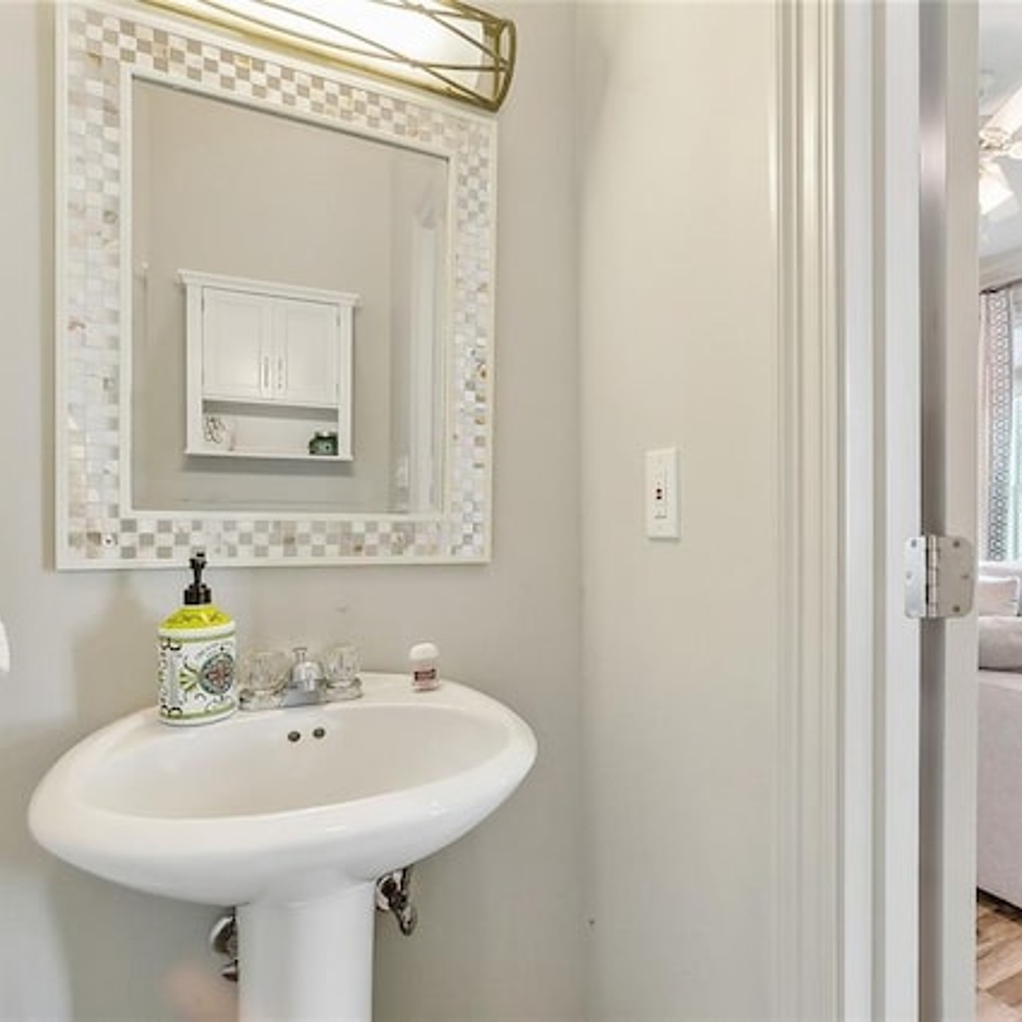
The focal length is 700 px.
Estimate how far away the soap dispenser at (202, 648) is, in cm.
86.9
